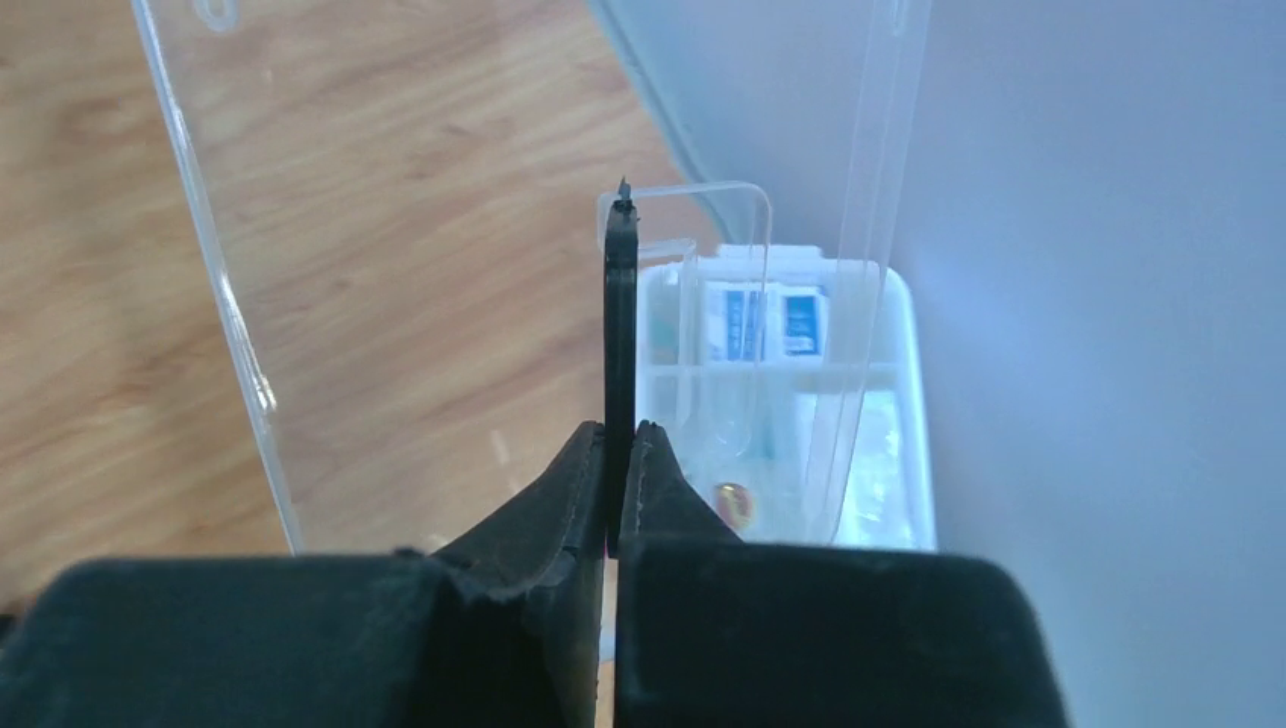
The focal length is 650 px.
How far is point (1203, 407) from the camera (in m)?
0.256
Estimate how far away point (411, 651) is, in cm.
3.5
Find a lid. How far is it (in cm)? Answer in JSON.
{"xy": [408, 132], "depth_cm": 48.0}
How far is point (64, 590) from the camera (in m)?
0.033
